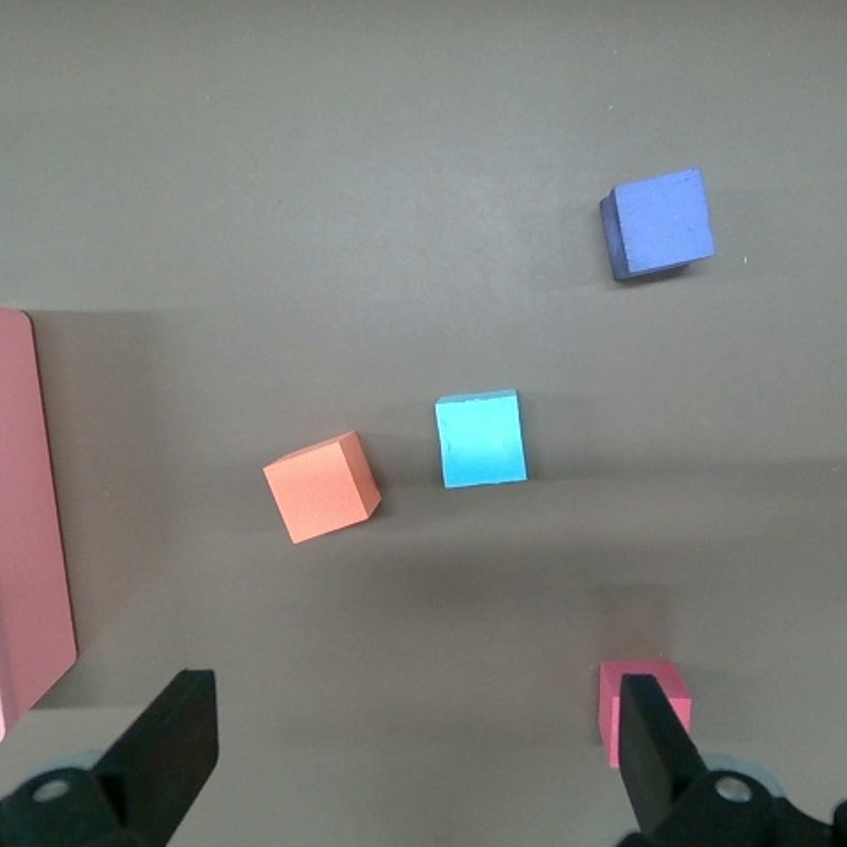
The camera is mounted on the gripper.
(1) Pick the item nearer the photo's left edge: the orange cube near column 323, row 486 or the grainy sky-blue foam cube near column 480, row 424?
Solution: the orange cube
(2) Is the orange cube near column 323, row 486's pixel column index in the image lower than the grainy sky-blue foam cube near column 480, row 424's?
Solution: yes
